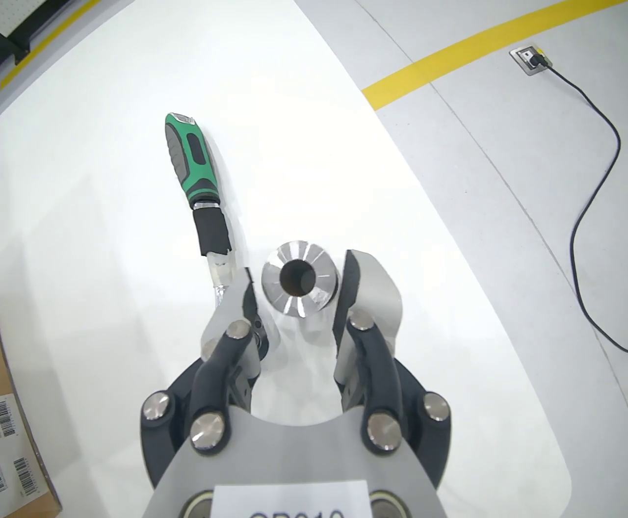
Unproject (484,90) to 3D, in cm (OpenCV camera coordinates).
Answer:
(62.0, -57.5, 74.4)

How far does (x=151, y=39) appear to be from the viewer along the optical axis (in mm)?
225

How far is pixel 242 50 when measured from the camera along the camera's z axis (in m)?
0.206

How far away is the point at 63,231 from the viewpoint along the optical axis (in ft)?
0.708

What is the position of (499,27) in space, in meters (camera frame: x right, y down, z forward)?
(0.741, -0.872, 0.769)

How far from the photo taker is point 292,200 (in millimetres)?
183

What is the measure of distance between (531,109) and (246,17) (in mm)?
992

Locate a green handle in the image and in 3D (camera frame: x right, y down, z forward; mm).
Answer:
(193, 156), at (-81, -74, 171)

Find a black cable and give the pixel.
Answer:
(592, 198)

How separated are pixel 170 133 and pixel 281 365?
194mm

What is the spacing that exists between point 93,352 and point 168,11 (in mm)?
344

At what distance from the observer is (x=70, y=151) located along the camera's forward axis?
22.6 centimetres

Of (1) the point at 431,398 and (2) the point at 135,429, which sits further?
(2) the point at 135,429

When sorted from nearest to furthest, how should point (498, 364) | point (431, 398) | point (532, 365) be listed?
point (431, 398) < point (498, 364) < point (532, 365)

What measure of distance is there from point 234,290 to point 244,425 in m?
0.052

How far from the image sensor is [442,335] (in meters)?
0.156

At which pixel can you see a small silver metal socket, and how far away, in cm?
(274,290), 10.7 cm

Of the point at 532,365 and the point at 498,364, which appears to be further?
the point at 532,365

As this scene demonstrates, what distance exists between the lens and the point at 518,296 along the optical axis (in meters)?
0.642

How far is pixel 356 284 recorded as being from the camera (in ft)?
0.310
